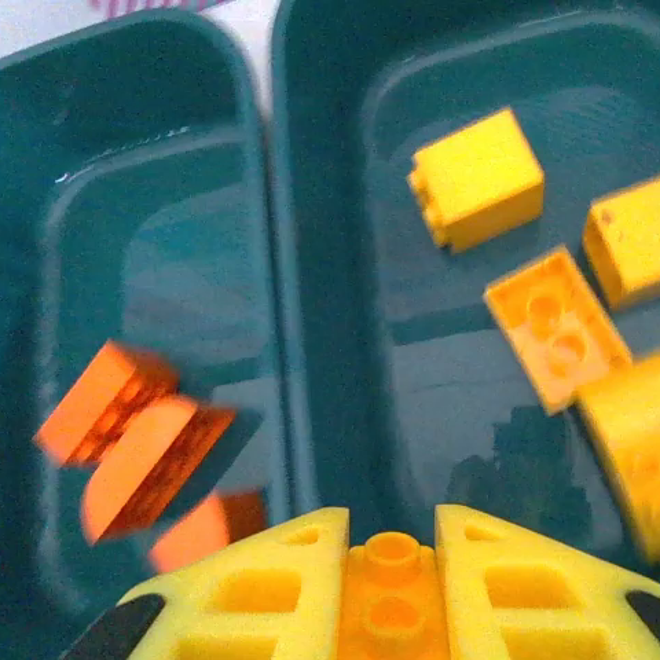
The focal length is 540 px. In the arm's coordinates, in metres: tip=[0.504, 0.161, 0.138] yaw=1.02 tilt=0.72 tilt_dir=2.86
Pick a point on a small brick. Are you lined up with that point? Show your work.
Small brick: pixel (392, 612)
Where the gripper would land if it went straight down: (391, 535)
Gap right in the image ≈ 0.005 m
Gap up in the image ≈ -0.006 m
Image right, in the arm's axes = (cos(yaw), sin(yaw)) = (cos(1.02), sin(1.02)) = (0.523, 0.852)
Image up, in the arm's axes = (-sin(yaw), cos(yaw)) = (-0.852, 0.523)
Move = gap right × image right + gap up × image up = 0.005 × (0.523, 0.852) + (-0.006) × (-0.852, 0.523) = (0.008, 0.001) m
Target = tip + move = (0.504, 0.161) + (0.008, 0.001) = (0.512, 0.162) m
Distance to move = √(0.008² + 0.001²) = 0.008 m
Lined up (within 0.02 m)? 0.008 < 0.02, so yes
